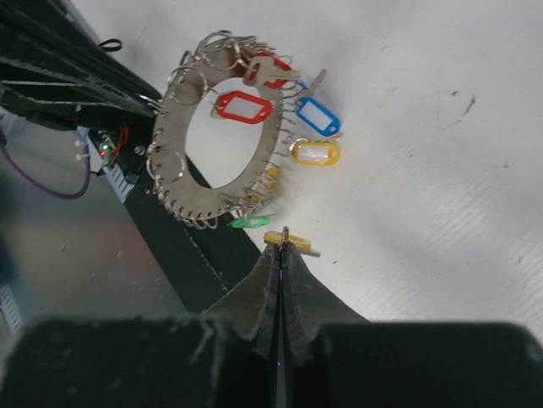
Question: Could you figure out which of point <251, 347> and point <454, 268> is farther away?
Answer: It's point <454, 268>.

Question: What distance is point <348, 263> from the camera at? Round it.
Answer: Around 13 inches.

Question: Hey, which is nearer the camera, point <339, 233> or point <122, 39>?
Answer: The nearer one is point <339, 233>.

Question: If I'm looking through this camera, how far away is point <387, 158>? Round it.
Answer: The depth is 13 inches.

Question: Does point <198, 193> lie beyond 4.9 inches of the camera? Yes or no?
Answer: Yes.

